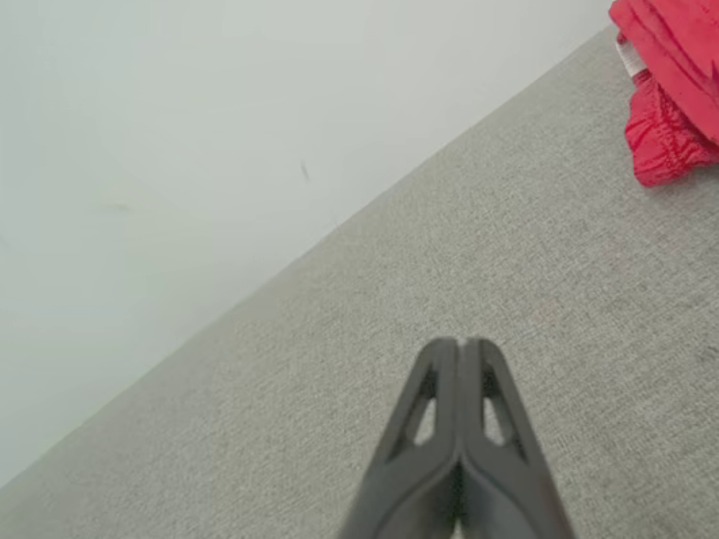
**Camera-to-surface at <511, 56> range? Answer in cm.**
60.4 centimeters

**Estimate how far from the lens the surface at <285, 20> is. Answer in cm.**
59.4 centimeters

**Which object lies further away from the lens, the surface at <622, 262> or the surface at <538, 111>?**
the surface at <538, 111>

**Hey, which is nearer the camera, the surface at <519, 114> or the surface at <600, 141>?**
the surface at <600, 141>

